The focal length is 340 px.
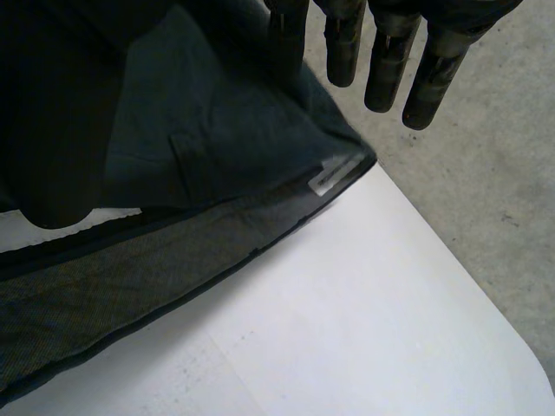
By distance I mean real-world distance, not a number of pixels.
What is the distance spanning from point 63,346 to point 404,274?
35.5 cm

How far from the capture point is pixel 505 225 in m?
0.570

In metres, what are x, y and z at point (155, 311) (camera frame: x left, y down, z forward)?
(0.054, 0.048, 0.155)

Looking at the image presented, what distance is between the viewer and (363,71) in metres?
0.624

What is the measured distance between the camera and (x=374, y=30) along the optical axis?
599 mm

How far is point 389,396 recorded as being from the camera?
23.9 cm

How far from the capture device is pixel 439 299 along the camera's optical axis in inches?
16.81

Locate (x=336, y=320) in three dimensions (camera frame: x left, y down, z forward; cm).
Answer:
(-4.6, 8.4, 24.8)

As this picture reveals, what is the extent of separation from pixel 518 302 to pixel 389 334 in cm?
44.2

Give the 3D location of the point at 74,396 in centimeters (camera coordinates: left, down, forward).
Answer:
(6.9, 6.6, 11.7)

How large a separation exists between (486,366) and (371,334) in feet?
0.794

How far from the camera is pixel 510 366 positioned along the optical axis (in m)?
0.465

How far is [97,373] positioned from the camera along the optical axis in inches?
4.95

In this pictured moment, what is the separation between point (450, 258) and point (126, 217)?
0.566m

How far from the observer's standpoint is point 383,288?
1.093 feet

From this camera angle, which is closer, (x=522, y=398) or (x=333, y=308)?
(x=333, y=308)

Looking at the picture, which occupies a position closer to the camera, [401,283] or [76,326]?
[76,326]

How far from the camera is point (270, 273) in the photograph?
0.751 feet

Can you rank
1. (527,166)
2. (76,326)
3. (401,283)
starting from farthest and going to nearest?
(527,166), (401,283), (76,326)

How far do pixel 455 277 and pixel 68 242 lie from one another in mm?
550

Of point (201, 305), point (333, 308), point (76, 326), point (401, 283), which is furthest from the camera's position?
point (401, 283)

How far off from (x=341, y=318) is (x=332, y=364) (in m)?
0.042

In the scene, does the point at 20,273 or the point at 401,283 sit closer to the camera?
the point at 20,273
